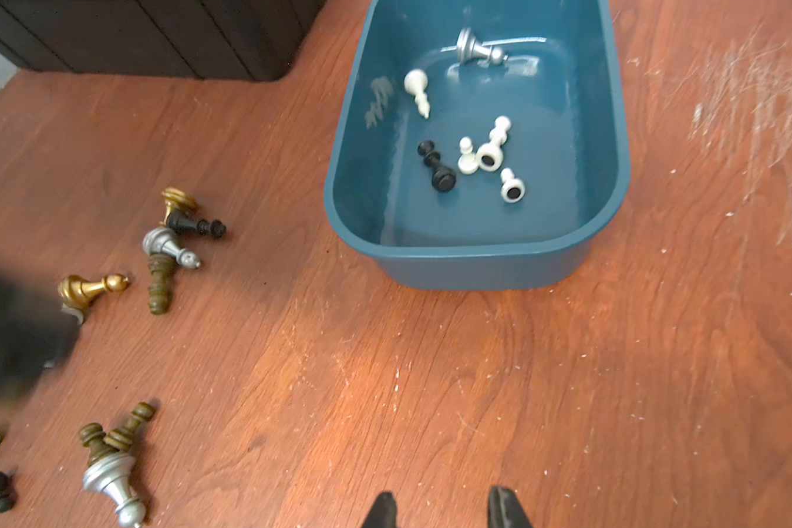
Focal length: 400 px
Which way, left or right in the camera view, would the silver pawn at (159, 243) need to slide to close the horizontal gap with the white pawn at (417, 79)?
right

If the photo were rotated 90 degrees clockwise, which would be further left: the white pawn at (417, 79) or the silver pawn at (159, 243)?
the silver pawn

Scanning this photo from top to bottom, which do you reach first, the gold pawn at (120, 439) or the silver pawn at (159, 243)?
the silver pawn

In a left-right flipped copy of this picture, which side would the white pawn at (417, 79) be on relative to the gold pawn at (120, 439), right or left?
left

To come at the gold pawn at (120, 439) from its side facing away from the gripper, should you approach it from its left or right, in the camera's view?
left

